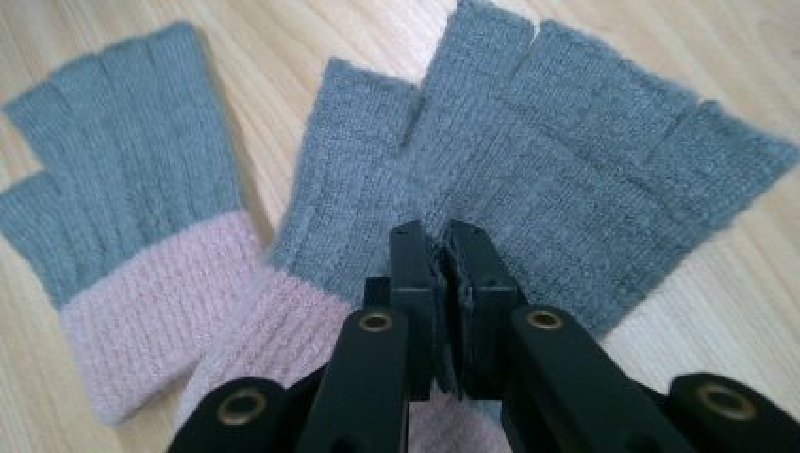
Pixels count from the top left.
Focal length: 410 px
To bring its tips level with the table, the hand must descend 6.1 cm.
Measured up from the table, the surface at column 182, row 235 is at 1.6 cm.
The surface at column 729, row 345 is 0.0 cm above the table.
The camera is 17.3 cm above the table.
